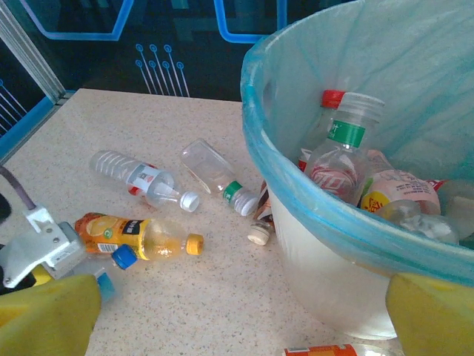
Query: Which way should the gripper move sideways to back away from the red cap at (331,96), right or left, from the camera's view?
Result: Left.
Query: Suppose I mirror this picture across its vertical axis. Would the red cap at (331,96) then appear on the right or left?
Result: Left.
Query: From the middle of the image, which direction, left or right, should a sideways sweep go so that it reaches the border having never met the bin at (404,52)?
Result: Left.
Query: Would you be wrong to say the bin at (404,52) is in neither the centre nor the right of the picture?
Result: Yes.
